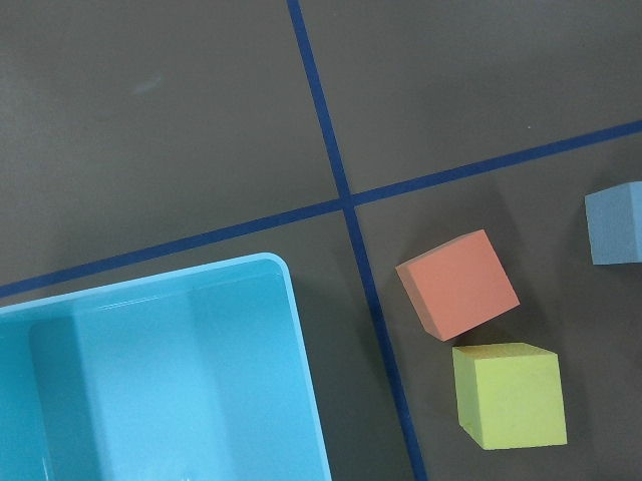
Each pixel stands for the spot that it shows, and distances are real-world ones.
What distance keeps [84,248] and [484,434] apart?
0.349 meters

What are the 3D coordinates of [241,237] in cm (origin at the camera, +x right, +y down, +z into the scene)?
(-6.8, -0.4, 39.7)

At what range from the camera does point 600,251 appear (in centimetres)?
38.3

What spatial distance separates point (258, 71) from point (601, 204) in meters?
0.307

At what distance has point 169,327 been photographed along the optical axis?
38.9 cm

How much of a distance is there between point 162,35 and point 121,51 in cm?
3.8

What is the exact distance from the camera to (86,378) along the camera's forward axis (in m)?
0.387

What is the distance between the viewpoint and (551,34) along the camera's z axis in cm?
40.6

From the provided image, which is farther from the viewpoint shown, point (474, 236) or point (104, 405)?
point (104, 405)

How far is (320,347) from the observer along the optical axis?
1.282 feet

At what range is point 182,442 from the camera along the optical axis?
15.08 inches

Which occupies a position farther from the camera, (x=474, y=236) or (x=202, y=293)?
(x=202, y=293)

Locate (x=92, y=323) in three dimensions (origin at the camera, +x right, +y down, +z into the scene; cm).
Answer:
(-19.1, 6.8, 38.9)

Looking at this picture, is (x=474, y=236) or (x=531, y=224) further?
(x=531, y=224)

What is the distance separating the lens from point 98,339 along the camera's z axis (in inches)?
15.30

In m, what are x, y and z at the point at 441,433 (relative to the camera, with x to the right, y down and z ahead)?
(0.100, 0.159, 0.387)

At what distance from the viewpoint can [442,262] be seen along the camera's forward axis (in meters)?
0.336

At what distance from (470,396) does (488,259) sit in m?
0.105

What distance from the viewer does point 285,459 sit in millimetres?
382

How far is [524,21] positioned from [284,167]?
246 mm

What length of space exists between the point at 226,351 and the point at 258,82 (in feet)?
0.759
